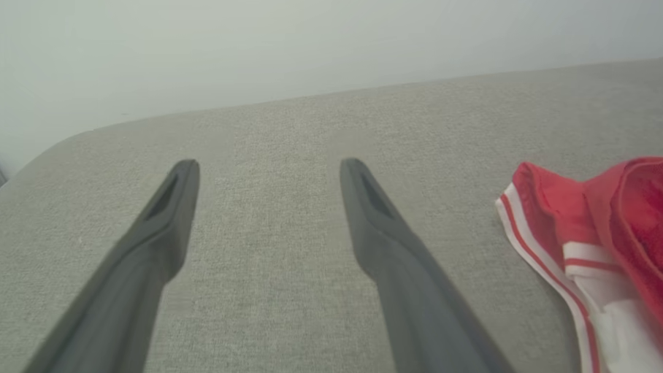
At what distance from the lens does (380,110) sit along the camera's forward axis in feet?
1.33

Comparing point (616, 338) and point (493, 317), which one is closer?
point (616, 338)

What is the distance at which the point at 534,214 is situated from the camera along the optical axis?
0.736 feet

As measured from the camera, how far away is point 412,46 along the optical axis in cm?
62.7

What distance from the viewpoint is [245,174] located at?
0.32m

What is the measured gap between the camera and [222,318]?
8.61 inches

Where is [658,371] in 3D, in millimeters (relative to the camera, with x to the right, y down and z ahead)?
(129, 73, 157)

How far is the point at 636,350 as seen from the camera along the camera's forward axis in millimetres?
163

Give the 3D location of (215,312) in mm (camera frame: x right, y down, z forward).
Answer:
(-71, 78, 222)

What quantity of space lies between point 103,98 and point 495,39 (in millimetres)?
746

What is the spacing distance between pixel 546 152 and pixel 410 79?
1.289 feet

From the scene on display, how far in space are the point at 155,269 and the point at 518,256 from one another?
0.737 ft

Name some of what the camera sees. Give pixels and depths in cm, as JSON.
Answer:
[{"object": "garment", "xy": [657, 244], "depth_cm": 17.8}]

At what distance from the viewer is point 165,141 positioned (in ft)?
1.33

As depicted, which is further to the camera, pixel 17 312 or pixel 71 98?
pixel 71 98

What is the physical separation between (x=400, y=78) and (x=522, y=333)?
1.754 feet

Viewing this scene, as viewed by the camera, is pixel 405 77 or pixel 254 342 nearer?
pixel 254 342

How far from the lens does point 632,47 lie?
65.9 cm
